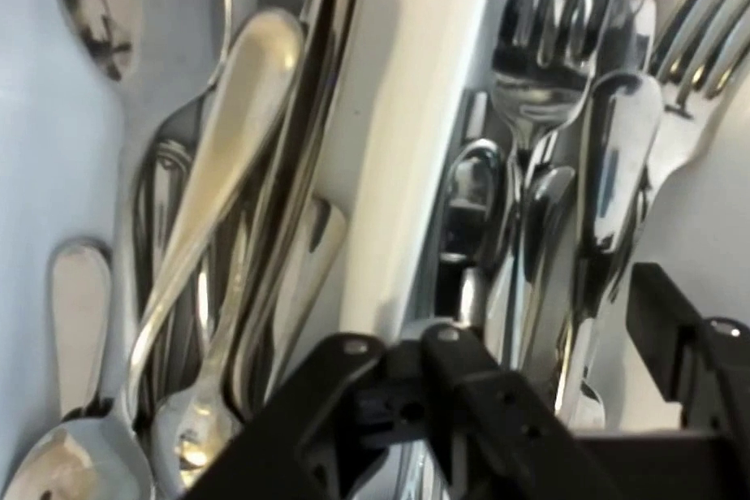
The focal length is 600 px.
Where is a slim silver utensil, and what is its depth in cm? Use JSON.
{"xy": [87, 335], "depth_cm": 16.7}
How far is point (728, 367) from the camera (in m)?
0.108
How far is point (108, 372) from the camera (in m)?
0.168
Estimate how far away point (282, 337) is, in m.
0.164
